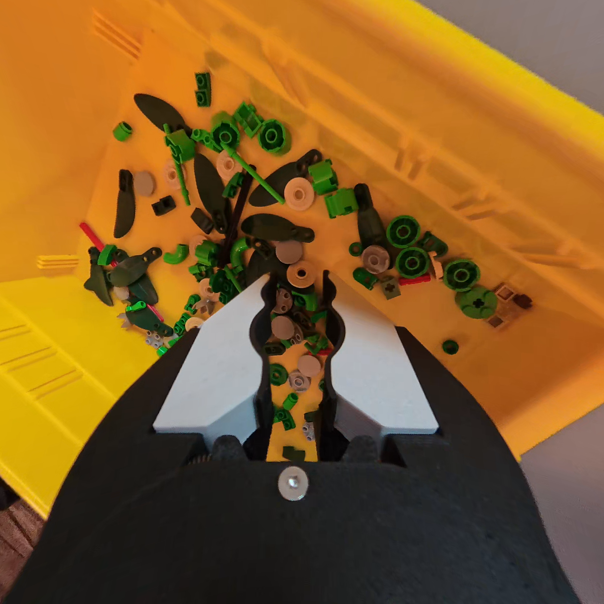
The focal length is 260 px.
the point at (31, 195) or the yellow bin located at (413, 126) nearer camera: yellow bin located at (413, 126)
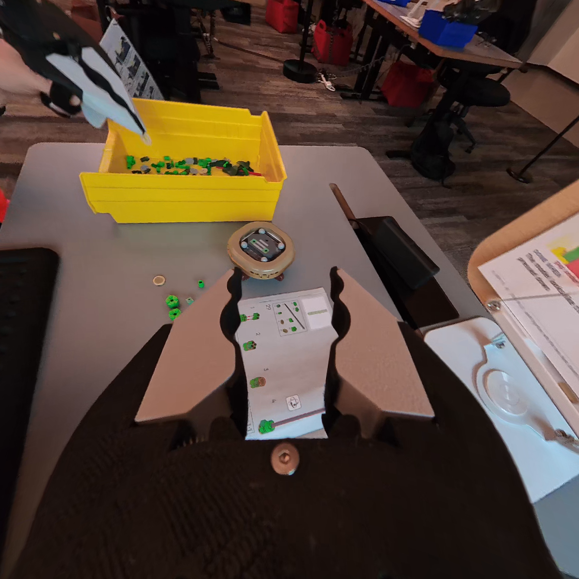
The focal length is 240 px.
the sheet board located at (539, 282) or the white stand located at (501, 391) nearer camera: sheet board
